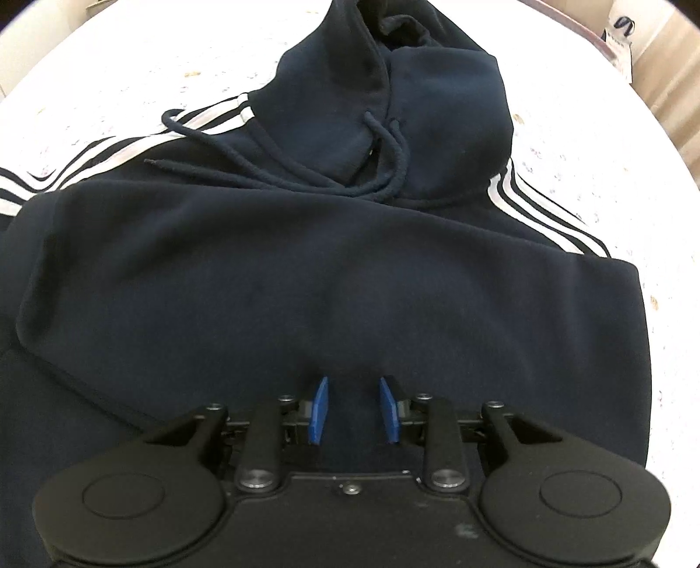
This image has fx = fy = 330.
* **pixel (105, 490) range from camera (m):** 0.043
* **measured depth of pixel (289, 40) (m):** 0.279
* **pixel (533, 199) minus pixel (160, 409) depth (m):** 0.119
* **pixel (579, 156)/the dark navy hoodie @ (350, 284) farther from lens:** pixel (579, 156)
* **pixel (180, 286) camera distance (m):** 0.140
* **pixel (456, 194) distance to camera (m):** 0.217
